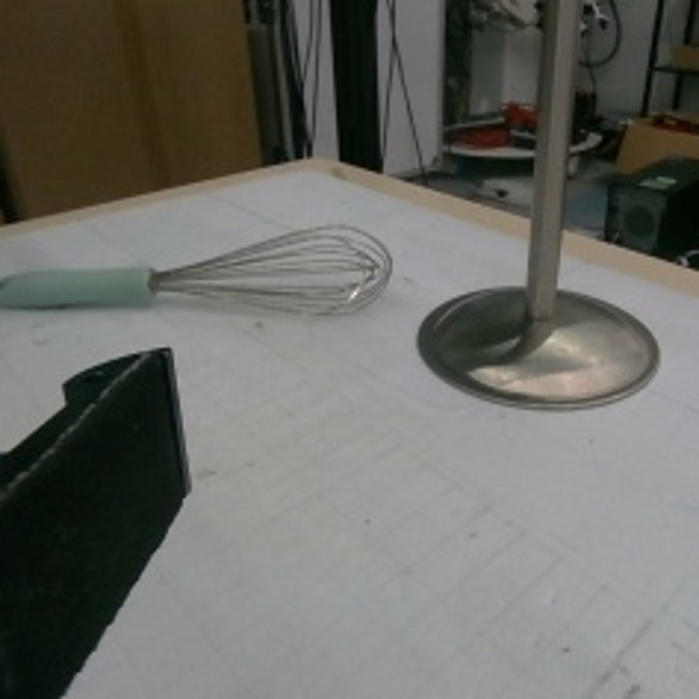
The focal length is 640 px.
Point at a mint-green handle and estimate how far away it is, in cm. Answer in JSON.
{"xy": [89, 287], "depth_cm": 44.0}
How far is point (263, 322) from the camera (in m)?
0.427
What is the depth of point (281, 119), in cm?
220.2
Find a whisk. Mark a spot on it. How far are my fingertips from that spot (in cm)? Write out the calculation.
Where the fingertips would meet: at (468, 381), depth ≈ 11.2 cm
Whisk: at (317, 272), depth ≈ 49.6 cm
Forward = object depth - fingertip depth = 49.6 - 11.2 = 38.4 cm
Right of the fingertips ≈ -8.7 cm
Down from the fingertips ≈ -6.2 cm
Straight-line distance = √(forward² + right² + down²) = √(38.4² + (-8.7)² + (-6.2)²) = 39.9 cm
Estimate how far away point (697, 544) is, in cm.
26.0
